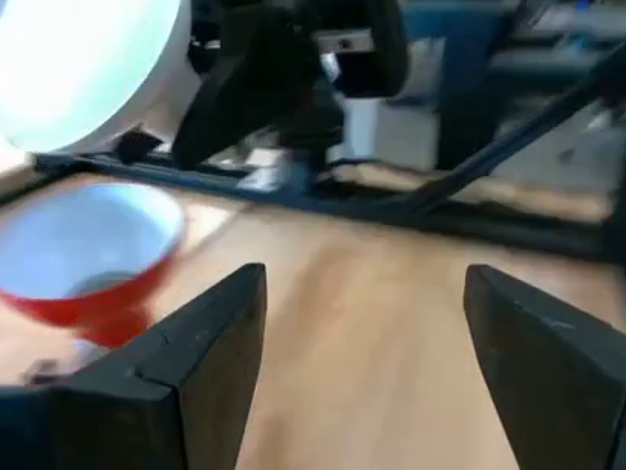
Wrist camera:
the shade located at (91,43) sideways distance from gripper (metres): left by 0.098
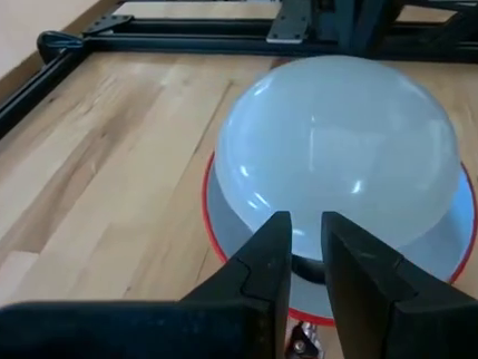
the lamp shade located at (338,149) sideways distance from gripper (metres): right by 0.014
